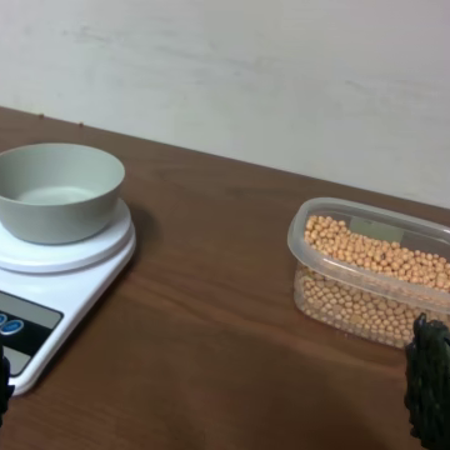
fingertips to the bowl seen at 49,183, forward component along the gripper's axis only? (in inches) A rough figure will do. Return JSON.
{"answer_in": 12}
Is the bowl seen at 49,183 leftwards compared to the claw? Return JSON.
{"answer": true}
